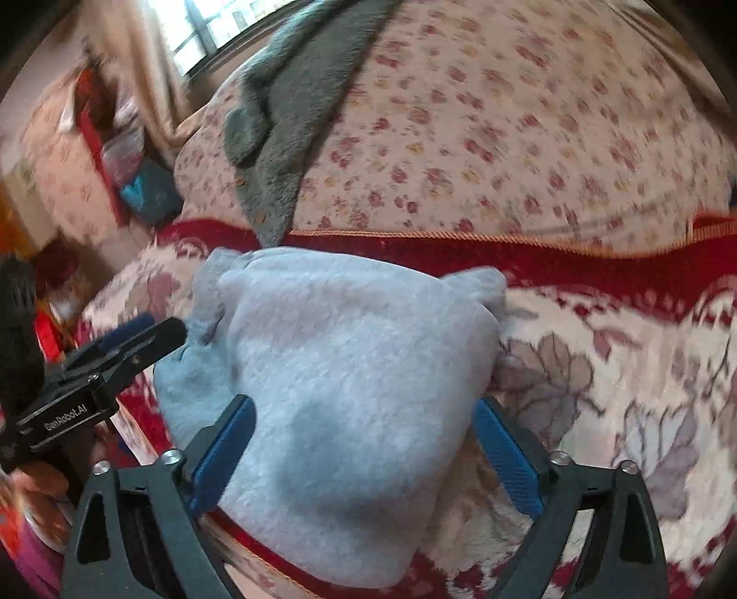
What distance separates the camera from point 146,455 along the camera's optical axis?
323mm

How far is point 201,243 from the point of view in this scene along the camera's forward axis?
0.603 metres

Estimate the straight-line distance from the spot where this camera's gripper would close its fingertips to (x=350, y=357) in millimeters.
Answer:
34

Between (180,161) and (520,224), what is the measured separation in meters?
0.984

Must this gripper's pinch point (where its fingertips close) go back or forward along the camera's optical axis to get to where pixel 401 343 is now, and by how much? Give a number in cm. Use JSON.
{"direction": "forward", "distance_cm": 3.1}

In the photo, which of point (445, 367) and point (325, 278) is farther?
point (325, 278)

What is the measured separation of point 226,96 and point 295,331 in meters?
0.742

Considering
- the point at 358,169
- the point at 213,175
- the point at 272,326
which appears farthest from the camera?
the point at 213,175

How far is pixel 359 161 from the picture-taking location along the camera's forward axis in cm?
45.8

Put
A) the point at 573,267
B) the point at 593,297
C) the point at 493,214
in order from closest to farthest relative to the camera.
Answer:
the point at 593,297 < the point at 573,267 < the point at 493,214

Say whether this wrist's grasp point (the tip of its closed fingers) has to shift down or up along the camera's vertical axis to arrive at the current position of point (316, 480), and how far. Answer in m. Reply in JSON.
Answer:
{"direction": "down", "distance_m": 0.044}

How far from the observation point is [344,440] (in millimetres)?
133

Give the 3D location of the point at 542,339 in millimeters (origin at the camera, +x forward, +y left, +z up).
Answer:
(254, -186, -24)

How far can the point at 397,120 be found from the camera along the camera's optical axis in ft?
1.306

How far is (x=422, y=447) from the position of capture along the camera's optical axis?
0.132 metres

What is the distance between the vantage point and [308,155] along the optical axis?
1.661 ft

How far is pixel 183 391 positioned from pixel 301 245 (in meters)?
0.433

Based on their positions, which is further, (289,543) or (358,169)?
(358,169)

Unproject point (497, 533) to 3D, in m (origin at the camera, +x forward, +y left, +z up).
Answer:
(0.148, -0.099, -0.162)

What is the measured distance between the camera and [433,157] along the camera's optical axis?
398 mm

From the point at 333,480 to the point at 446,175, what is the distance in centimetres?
43.6

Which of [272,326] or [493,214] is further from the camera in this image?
[493,214]

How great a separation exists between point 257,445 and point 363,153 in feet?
1.593

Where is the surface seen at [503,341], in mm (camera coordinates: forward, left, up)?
(265, -142, -25)

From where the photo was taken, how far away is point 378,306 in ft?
0.568

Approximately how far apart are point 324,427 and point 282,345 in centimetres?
6.0

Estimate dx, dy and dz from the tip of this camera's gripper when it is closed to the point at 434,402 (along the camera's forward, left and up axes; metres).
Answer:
(0.015, -0.036, -0.009)
